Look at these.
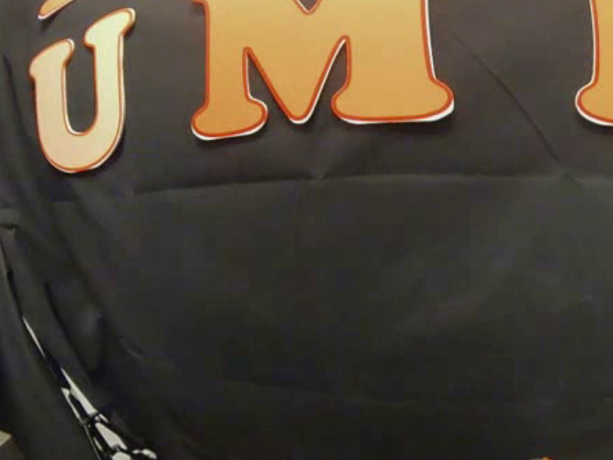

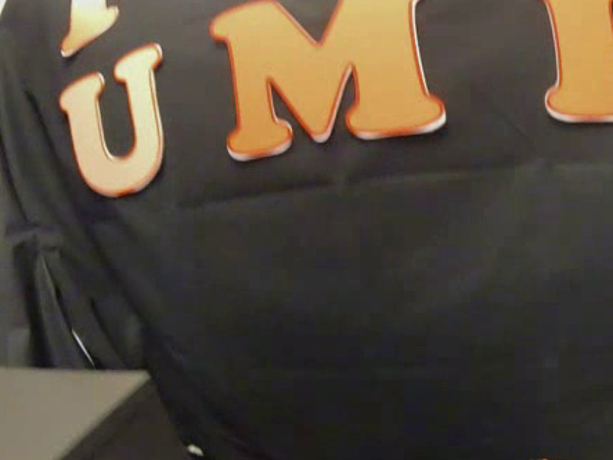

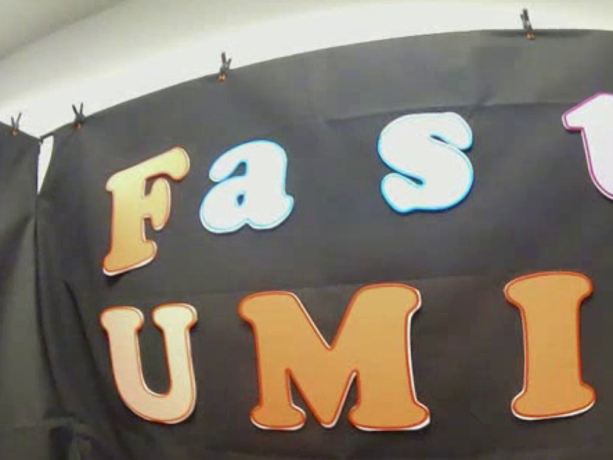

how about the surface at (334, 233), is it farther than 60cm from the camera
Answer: Yes.
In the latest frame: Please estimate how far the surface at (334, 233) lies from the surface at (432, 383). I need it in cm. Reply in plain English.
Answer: The segment joining the surface at (334, 233) and the surface at (432, 383) has a length of 39.1cm.
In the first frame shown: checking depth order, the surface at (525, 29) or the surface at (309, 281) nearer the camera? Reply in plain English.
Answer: From the camera's viewpoint, the closer of the surface at (525, 29) and the surface at (309, 281) is the surface at (525, 29).
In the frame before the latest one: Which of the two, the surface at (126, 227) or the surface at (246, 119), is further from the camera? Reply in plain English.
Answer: Between the surface at (126, 227) and the surface at (246, 119), the more distant from the lens is the surface at (126, 227).
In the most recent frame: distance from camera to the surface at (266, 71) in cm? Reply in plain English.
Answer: The scene depth at the surface at (266, 71) is 112.5cm.
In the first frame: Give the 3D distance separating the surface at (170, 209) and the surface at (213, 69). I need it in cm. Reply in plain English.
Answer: The straight-line distance between the surface at (170, 209) and the surface at (213, 69) is 26.1cm.
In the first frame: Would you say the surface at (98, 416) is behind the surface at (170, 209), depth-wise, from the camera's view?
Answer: Yes.
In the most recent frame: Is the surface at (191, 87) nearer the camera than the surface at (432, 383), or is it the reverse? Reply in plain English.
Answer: Of the surface at (191, 87) and the surface at (432, 383), the camera is closer to the surface at (432, 383).
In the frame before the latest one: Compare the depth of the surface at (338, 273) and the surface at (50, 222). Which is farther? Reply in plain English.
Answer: Between the surface at (338, 273) and the surface at (50, 222), the one lying at greater depth is the surface at (50, 222).
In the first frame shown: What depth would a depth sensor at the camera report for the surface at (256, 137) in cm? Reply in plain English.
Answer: From the lens, the surface at (256, 137) is about 63.2cm away.
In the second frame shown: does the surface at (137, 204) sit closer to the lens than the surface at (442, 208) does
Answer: No.
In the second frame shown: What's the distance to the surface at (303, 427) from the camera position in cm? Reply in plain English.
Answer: The estimated depth of the surface at (303, 427) from the camera is 89.7cm.
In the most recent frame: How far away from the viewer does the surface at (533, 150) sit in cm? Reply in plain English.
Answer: The surface at (533, 150) is at a depth of 82.3cm.
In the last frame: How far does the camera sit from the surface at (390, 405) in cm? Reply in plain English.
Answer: Along the camera's viewing axis, the surface at (390, 405) is 76.9cm out.
